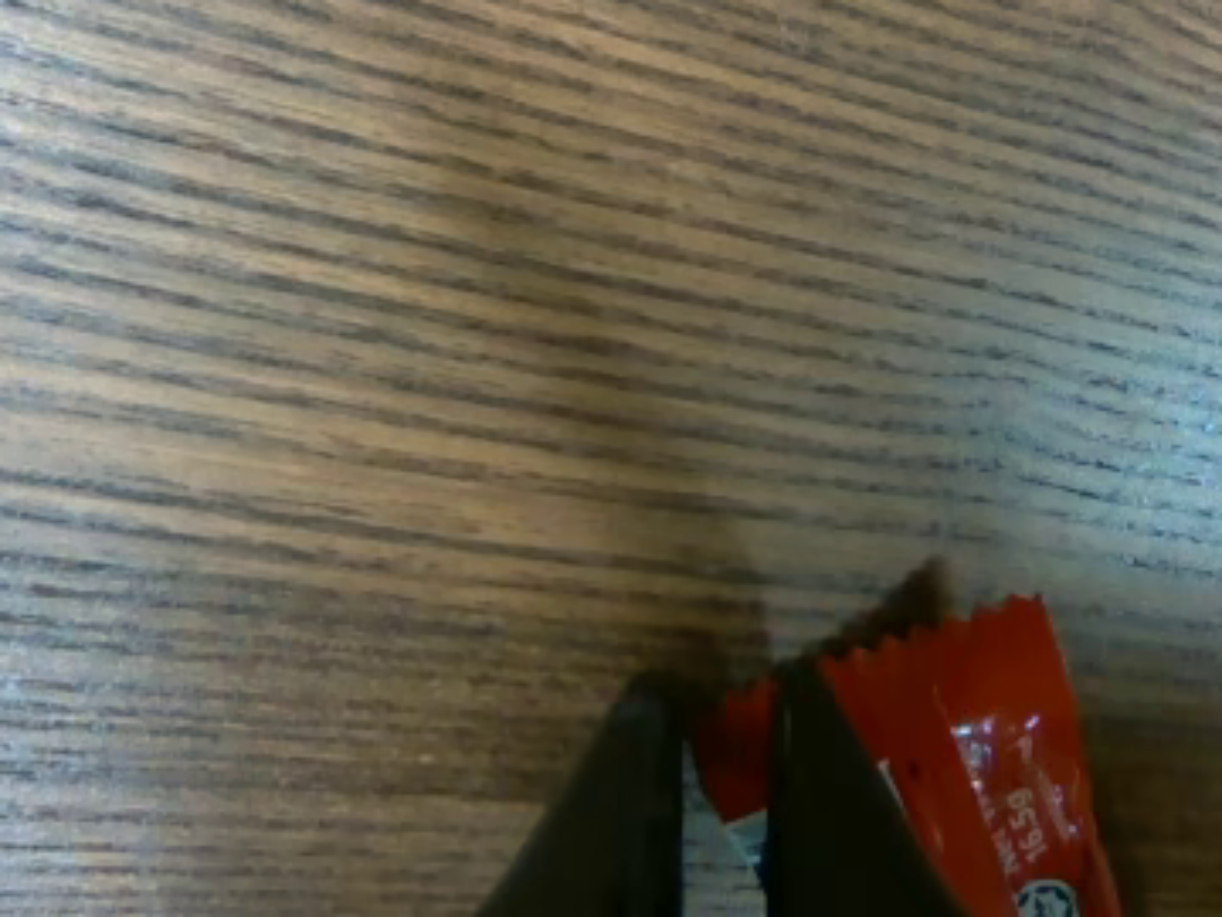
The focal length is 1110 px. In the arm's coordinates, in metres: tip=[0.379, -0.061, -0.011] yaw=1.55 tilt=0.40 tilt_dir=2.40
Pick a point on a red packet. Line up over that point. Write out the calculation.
Red packet: at (955, 697)
Spot straight below the gripper: (709, 709)
Error right in the picture ≈ 0.022 m
Error up in the picture ≈ 0.001 m
Picture right, in the arm's axes = (cos(yaw), sin(yaw)) = (cos(1.55), sin(1.55)) = (0.021, 1.000)
Picture up, in the arm's axes = (-sin(yaw), cos(yaw)) = (-1.000, 0.021)
Move = error right * picture right + error up * picture up = 0.022 * (0.021, 1.000) + 0.001 * (-1.000, 0.021) = (-0.001, 0.022) m
Target = tip + move = (0.379, -0.061) + (-0.001, 0.022) = (0.378, -0.039) m
Distance to move = sqrt((-0.001)^2 + 0.022^2) = 0.022 m
Lined up already (within 0.02 m)? 0.022 >= 0.02, so no
